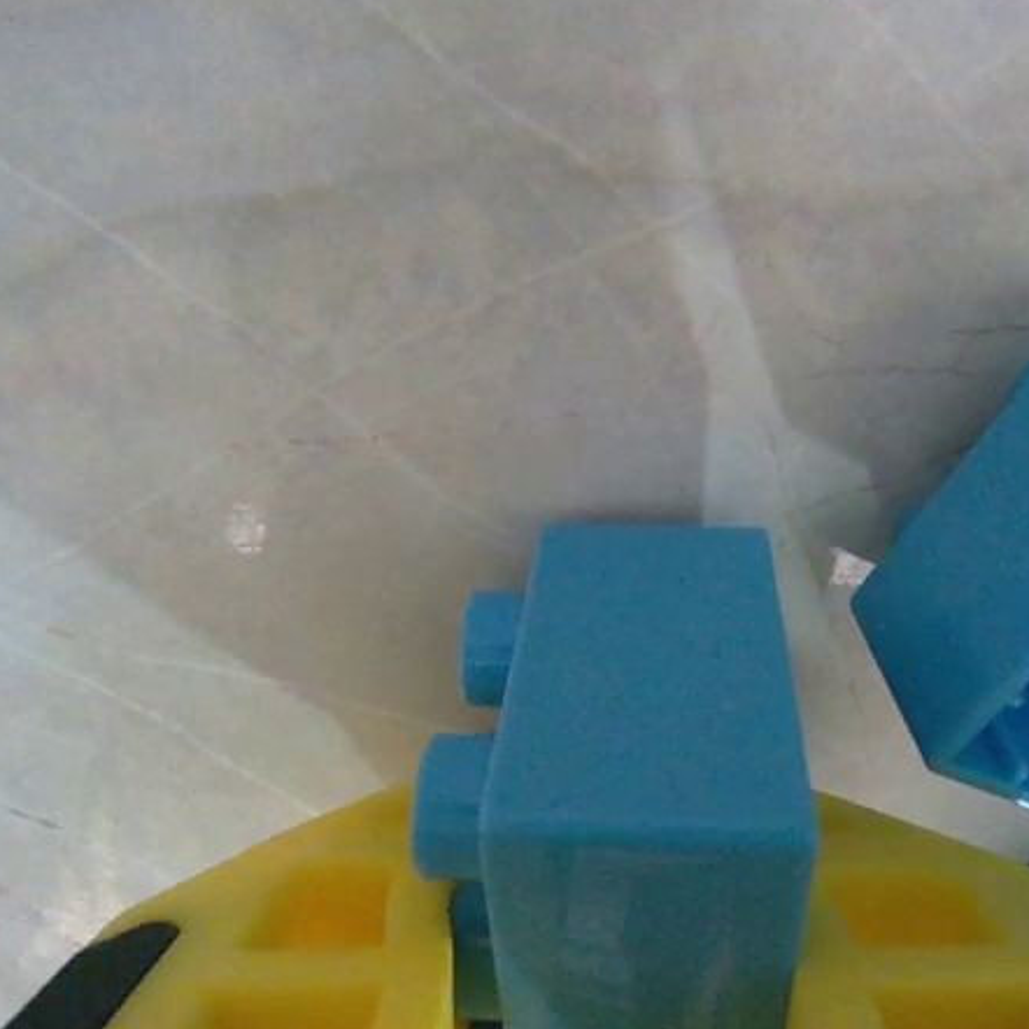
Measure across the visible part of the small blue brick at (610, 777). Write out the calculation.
Physical size ≈ 2.0 cm
Endpoints: (483, 777), (806, 777)
Size in pixels = 806 - 483 = 323 px
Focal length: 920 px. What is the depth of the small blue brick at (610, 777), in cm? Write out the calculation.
Depth = focal length · physical size / size in pixels = 920 · 2.0 / 323 = 5.7 cm
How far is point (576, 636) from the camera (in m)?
0.06
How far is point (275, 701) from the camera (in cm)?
8.7
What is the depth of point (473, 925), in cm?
6.5
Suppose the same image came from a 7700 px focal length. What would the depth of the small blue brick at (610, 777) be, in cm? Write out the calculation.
Depth = focal length · physical size / size in pixels = 7700 · 2.0 / 323 = 47.7 cm
